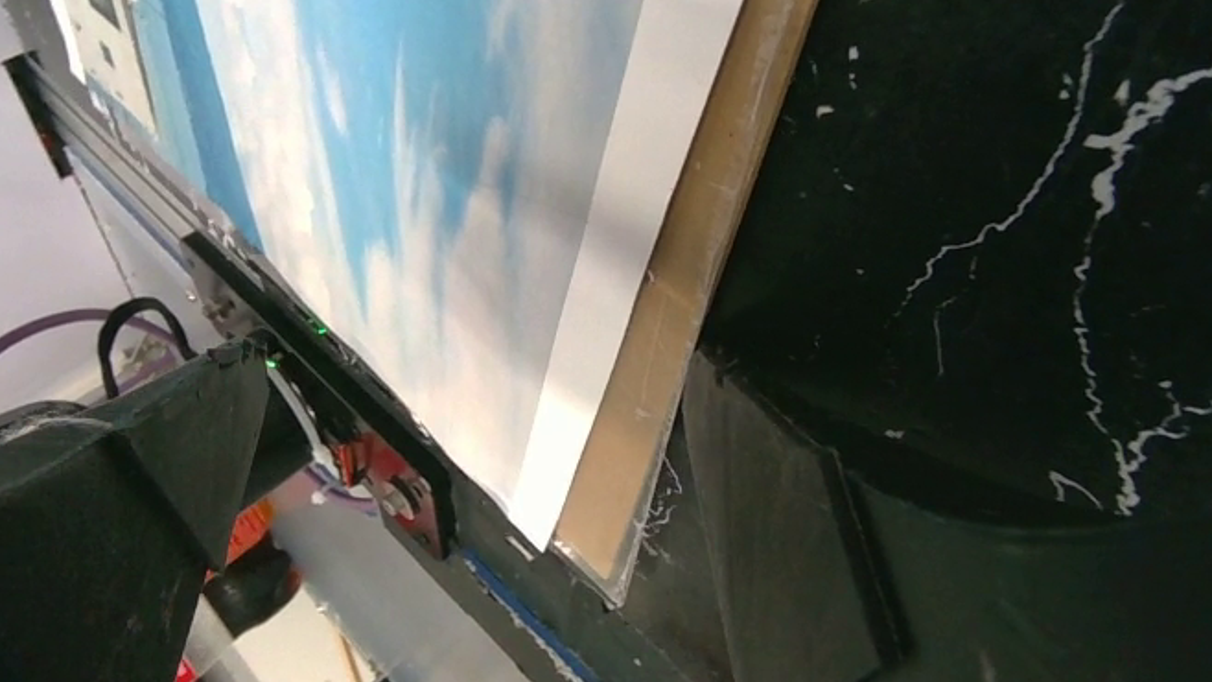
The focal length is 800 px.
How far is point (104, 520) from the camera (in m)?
0.09
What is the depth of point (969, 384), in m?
0.11
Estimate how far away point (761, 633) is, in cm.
10.4
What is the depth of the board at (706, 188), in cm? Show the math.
Real span ≈ 1.2 cm
Edges: (678, 178), (747, 203)
Span in the image = √((747 − 678)² + (203 − 178)²) = 73 px
Depth = focal length × real span / span in the image = 800 × 1.2 / 73 = 13.2 cm
